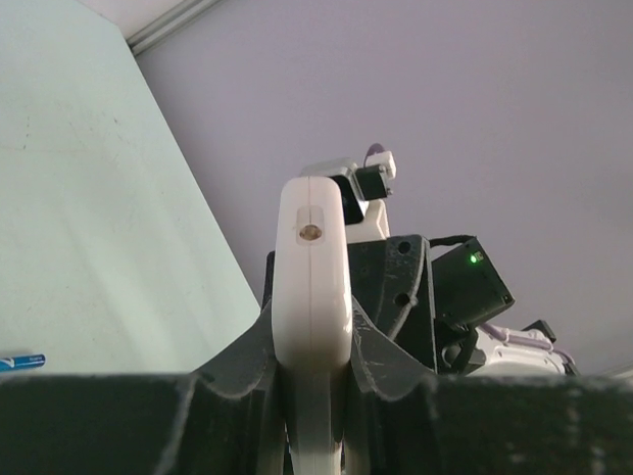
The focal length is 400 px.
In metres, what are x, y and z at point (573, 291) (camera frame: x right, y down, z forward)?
(0.498, 0.105, 0.760)

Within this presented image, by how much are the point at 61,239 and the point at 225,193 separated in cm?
44.6

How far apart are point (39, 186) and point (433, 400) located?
49.5 cm

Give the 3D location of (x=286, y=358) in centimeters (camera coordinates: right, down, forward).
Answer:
(-0.6, 2.5, 8.3)

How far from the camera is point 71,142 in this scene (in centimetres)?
49.9

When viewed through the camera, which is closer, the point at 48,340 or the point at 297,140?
the point at 48,340

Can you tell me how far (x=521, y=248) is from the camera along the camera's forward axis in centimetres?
76.5

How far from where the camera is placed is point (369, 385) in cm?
7.0

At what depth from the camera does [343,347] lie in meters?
0.083

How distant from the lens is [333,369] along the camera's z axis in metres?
0.084

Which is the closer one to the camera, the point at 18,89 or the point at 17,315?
the point at 17,315

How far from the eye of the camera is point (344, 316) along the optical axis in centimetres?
8.3

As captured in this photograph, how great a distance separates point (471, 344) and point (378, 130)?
0.532 metres

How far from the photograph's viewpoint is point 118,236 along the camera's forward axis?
50.2 centimetres

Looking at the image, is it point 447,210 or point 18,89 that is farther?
point 447,210

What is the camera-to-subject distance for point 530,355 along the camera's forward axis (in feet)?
1.439

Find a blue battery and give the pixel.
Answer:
(16, 363)

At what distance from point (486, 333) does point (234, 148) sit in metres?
0.613

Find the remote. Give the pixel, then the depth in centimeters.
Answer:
[310,269], 8.7 centimeters
